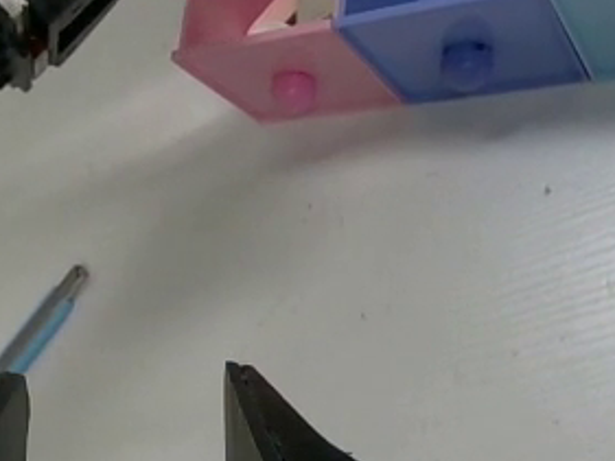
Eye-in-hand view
Operator: I want the one farther from the camera, pixel <403, 143> or pixel <33, 151>. Reply in plain English.
Robot: From the camera's viewpoint, the farther of pixel <403, 143> and pixel <33, 151> is pixel <33, 151>.
Operator: Check which of pixel <200, 60> and pixel <101, 302> is farther from the camera. Reply in plain English.
Robot: Between pixel <200, 60> and pixel <101, 302>, the object deeper in the scene is pixel <101, 302>.
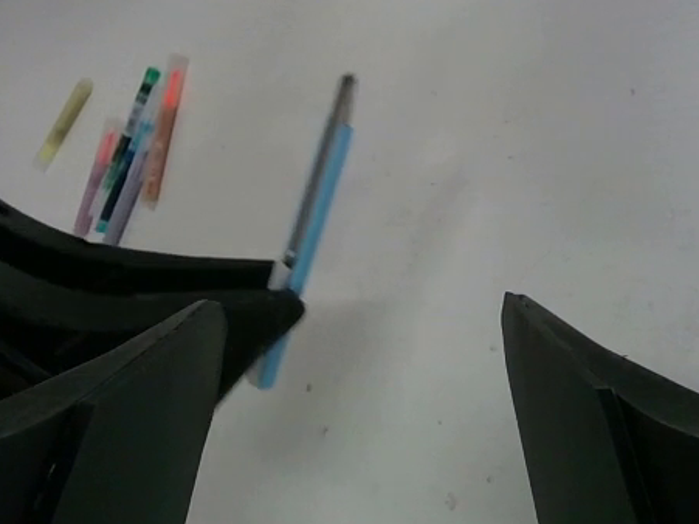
Operator: I want the one farther from the camera, pixel <462, 397> or pixel <115, 166>. Reply in plain English.
Robot: From the camera's viewpoint, the farther of pixel <462, 397> and pixel <115, 166> is pixel <115, 166>.
Operator: Check which of pixel <81, 25> and pixel <482, 363> is farther from the camera. Reply in plain English.
Robot: Between pixel <81, 25> and pixel <482, 363>, the object deeper in the scene is pixel <81, 25>.
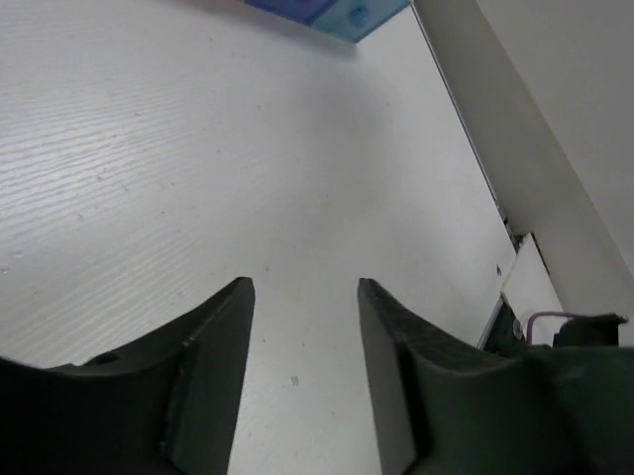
Operator: I want the one farther from the camera, pixel <345, 453> or pixel <81, 82>. Reply in plain English.
Robot: From the camera's viewpoint, the farther of pixel <345, 453> and pixel <81, 82> is pixel <345, 453>.
Operator: Check which of pixel <616, 177> and pixel <193, 87> is farther from the camera. Reply in plain English.
Robot: Between pixel <616, 177> and pixel <193, 87>, the object deeper in the scene is pixel <616, 177>.
